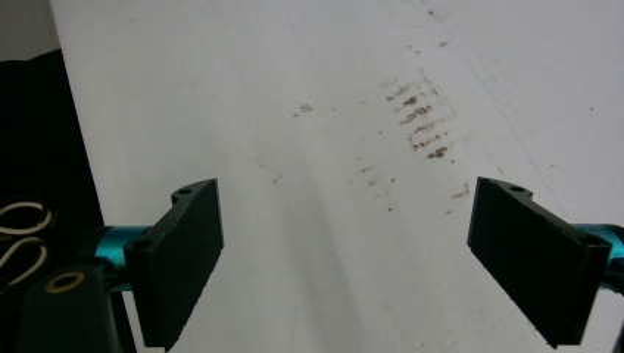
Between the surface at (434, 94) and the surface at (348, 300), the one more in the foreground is the surface at (348, 300).
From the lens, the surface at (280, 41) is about 260mm away.
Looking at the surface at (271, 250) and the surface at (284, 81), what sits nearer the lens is the surface at (271, 250).
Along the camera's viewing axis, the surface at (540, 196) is 228mm out.
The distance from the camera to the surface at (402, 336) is 204mm.
